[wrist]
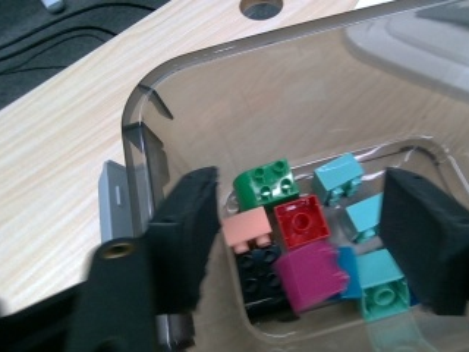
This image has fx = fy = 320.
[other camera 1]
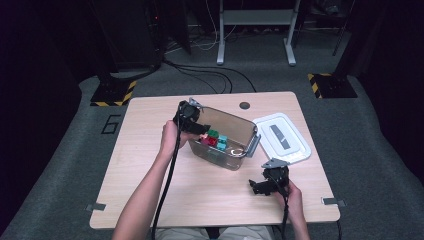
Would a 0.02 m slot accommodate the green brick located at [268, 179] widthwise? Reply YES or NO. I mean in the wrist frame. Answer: NO
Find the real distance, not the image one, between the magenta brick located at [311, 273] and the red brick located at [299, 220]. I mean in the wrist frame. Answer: Around 0.040 m.
